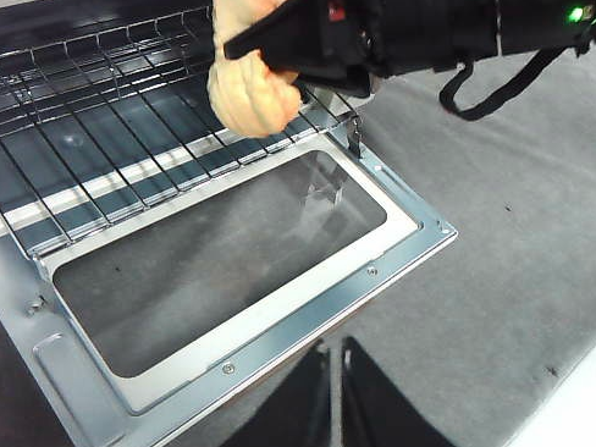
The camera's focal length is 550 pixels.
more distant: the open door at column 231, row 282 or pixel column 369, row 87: open door at column 231, row 282
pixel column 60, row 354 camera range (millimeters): 312
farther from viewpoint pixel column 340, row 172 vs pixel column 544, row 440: pixel column 340, row 172
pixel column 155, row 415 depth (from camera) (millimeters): 300
